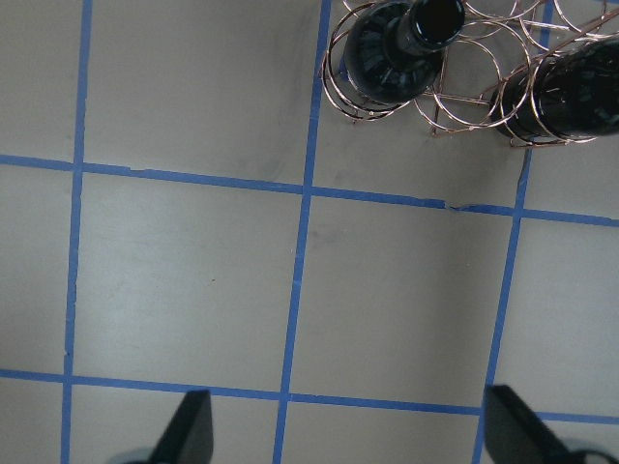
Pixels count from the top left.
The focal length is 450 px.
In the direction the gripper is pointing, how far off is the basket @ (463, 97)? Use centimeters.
Something like 33.4 centimeters.
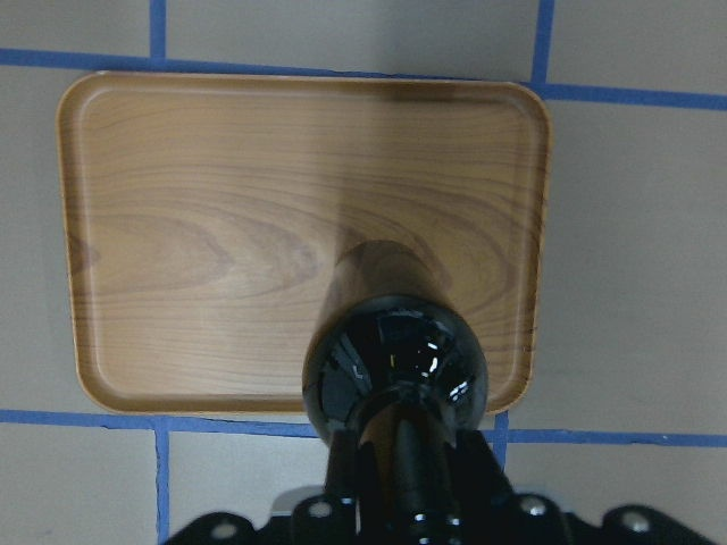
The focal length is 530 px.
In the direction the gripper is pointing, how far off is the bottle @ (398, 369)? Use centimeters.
Something like 2.2 centimeters.
